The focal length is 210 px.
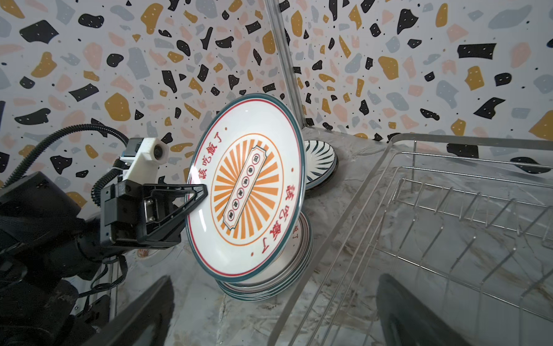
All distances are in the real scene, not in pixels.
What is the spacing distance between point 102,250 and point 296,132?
10.41 inches

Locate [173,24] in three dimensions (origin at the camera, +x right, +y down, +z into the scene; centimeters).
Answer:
(-28.5, -38.5, 56.3)

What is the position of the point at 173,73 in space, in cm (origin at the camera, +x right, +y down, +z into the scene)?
(-29.8, -27.1, 59.5)

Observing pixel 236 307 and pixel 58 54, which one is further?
pixel 58 54

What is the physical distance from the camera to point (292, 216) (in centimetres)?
16.3

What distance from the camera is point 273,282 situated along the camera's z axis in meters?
0.329

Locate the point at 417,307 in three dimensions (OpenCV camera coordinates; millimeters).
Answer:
(49, 43, 73)

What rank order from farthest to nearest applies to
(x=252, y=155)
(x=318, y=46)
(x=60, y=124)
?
(x=318, y=46) → (x=60, y=124) → (x=252, y=155)

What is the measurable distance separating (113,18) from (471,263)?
33.38 inches

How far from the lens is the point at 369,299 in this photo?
302mm

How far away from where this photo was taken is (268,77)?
2.476 feet

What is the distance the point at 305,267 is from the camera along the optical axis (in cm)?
35.1

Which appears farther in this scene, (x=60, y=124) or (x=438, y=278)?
(x=60, y=124)

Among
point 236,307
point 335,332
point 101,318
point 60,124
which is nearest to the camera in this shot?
point 335,332

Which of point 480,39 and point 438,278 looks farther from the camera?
point 480,39

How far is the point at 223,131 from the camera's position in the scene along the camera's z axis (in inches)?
10.18

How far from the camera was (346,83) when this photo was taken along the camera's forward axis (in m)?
0.621

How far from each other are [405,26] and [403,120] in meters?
0.202

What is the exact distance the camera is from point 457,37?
1.255ft

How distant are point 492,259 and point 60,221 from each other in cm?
55.7

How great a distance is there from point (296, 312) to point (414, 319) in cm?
29.1

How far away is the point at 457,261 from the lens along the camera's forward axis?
303 mm

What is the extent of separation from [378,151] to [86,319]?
2.399ft
